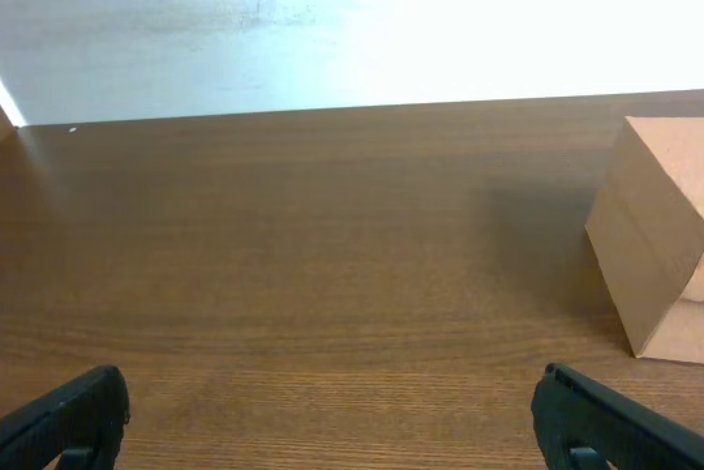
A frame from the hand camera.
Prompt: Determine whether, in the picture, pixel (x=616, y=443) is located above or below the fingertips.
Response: below

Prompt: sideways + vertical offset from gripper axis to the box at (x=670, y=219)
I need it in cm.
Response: 18.6 cm to the right, 2.3 cm down

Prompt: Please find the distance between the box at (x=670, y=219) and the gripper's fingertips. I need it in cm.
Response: around 23.6 cm

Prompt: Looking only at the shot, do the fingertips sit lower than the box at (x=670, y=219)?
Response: yes

